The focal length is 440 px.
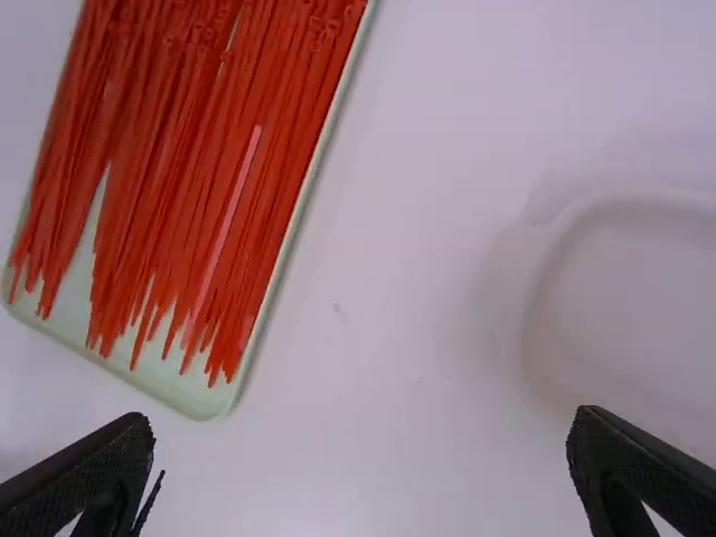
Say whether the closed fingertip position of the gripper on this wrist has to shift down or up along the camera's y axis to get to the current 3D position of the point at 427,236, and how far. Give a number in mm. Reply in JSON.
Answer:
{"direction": "up", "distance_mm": 60}

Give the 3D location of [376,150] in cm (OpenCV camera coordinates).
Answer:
(1.2, -8.6, 30.8)

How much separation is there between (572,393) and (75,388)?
15.73 inches

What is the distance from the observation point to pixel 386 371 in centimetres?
30.3

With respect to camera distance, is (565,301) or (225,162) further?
(225,162)

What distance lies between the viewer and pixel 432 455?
0.958ft

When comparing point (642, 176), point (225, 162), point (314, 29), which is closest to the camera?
point (642, 176)

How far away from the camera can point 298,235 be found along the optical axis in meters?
0.32

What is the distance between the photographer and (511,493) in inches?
10.90

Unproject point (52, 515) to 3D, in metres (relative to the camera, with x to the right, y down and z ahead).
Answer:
(-0.046, 0.036, 0.066)

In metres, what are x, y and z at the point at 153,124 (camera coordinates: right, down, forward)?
(-0.168, -0.122, 0.356)

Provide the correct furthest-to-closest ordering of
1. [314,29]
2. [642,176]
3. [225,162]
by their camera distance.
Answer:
1. [225,162]
2. [314,29]
3. [642,176]

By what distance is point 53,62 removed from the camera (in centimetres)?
39.7

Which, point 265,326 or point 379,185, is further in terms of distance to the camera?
point 265,326

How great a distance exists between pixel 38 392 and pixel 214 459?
0.19 meters

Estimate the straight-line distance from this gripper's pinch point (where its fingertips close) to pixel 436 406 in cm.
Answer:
21.1

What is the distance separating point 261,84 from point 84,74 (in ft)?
0.58

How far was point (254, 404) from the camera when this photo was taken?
332 mm

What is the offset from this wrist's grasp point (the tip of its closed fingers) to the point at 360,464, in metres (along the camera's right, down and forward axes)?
(0.000, 0.099, 0.211)

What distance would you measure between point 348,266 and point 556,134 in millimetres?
160

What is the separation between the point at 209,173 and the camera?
1.116ft

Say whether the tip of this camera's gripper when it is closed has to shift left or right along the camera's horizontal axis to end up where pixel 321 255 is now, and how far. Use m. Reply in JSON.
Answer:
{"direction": "left", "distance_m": 0.028}

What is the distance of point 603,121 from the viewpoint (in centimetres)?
26.6

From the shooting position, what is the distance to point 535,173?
27.7 cm

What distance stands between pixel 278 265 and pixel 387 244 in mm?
81

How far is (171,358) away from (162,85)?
0.22 metres
